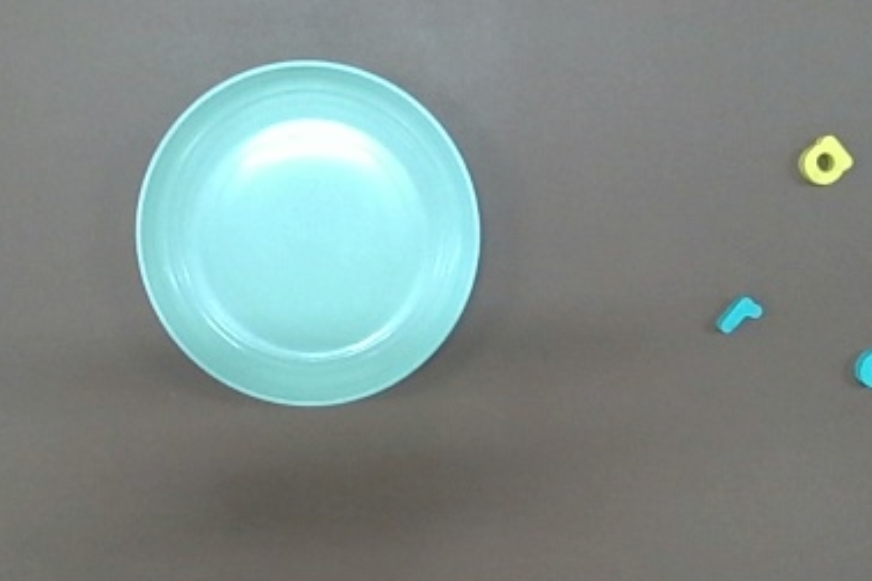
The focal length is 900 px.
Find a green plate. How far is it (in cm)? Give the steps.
Position in the image: (310, 229)
Edge pixels: (307, 61), (307, 404)
Size in pixels = 404 - 61 = 343 px
True size ≈ 19.7 cm
Distance = focal length × true size / size in pixels = 900 × 19.7 / 343 = 51.7 cm
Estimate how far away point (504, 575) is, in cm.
58.2
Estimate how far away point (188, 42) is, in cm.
51.7
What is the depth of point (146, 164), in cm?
53.1
